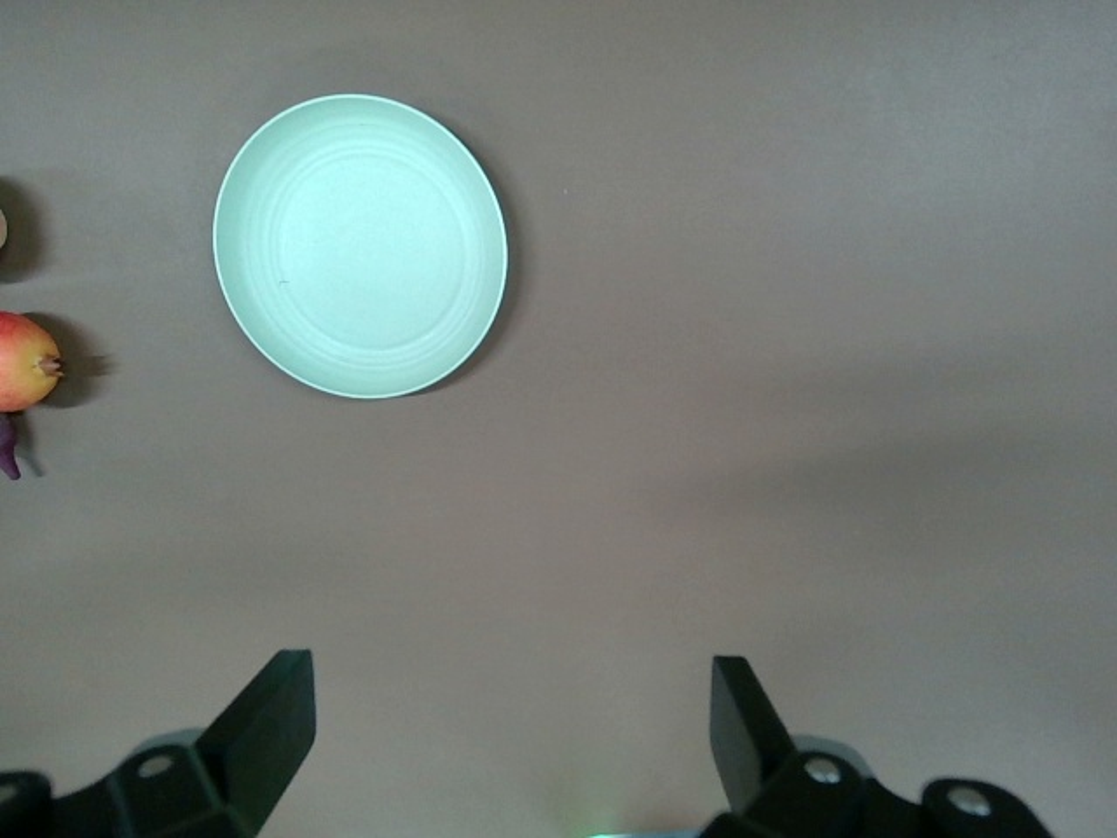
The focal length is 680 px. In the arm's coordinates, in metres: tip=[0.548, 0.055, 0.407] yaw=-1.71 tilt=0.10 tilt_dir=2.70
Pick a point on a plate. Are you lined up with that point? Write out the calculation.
Plate: pixel (362, 243)
Where the gripper would land: (559, 390)
Error right in the image ≈ -0.154 m
Error up in the image ≈ 0.121 m
Image right, in the arm's axes = (cos(yaw), sin(yaw)) = (cos(-1.71), sin(-1.71)) = (-0.139, -0.990)
Image up, in the arm's axes = (-sin(yaw), cos(yaw)) = (0.990, -0.139)
Move = error right × image right + error up × image up = -0.154 × (-0.139, -0.990) + 0.121 × (0.990, -0.139) = (0.141, 0.136) m
New position = tip + move = (0.548, 0.055) + (0.141, 0.136) = (0.689, 0.191) m
Length of the move = √(0.141² + 0.136²) = 0.196 m
Lined up (within 0.02 m)? 0.196 ≥ 0.02, so no
